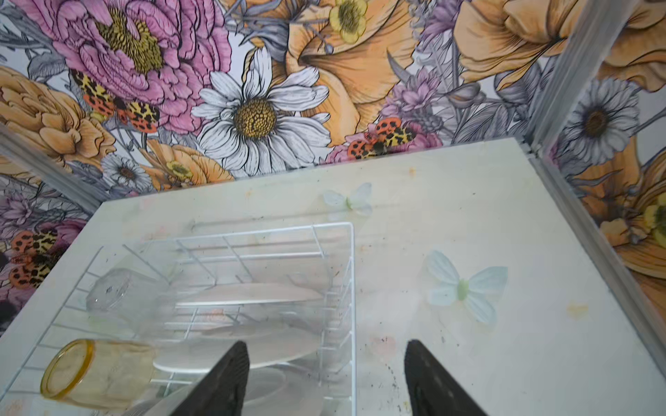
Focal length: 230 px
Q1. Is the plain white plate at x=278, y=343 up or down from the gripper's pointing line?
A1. down

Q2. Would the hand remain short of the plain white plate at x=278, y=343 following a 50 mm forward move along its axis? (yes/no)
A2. yes

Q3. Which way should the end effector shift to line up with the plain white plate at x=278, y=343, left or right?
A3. left

